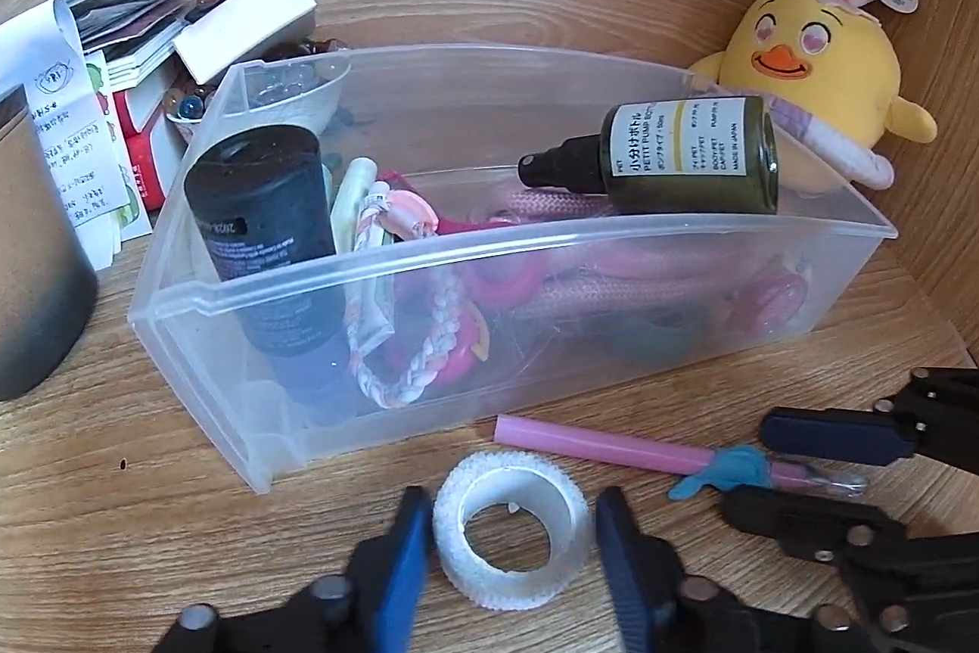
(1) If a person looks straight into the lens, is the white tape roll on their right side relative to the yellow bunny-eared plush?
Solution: yes
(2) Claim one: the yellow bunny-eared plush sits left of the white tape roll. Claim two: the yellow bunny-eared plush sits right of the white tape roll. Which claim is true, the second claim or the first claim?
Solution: the second claim
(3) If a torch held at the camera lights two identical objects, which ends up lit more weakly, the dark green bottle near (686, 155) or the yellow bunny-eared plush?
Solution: the yellow bunny-eared plush
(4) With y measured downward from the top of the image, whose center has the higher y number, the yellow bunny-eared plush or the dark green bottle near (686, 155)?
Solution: the dark green bottle
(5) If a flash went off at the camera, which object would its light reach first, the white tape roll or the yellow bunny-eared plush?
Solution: the white tape roll
